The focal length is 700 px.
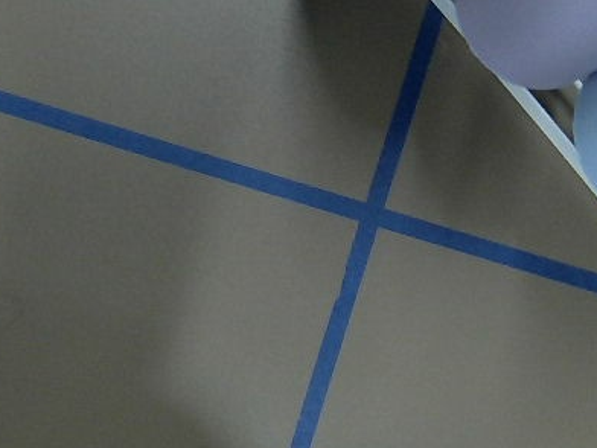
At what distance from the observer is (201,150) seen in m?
0.34

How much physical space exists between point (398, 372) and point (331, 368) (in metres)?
0.03

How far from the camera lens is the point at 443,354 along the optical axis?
34.1 cm

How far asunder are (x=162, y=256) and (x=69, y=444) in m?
0.10

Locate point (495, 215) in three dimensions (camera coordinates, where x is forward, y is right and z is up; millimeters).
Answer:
(343, 96, 4)

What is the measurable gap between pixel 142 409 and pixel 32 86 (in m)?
0.16

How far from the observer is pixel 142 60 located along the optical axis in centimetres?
33.6

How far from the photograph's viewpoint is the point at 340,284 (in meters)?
0.34

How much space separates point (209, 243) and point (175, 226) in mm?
18

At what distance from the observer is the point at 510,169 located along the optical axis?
0.34 m

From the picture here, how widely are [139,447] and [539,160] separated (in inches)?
9.36

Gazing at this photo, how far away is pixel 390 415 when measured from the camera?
33.9 cm

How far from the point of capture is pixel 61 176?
1.092 feet

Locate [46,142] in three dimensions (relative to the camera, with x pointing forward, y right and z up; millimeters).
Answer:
(333, -118, 38)

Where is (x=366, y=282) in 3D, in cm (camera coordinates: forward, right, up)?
(33.9, 3.3, -2.8)

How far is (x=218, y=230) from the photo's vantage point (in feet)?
1.10

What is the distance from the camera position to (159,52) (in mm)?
336

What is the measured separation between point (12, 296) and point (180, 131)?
0.364ft
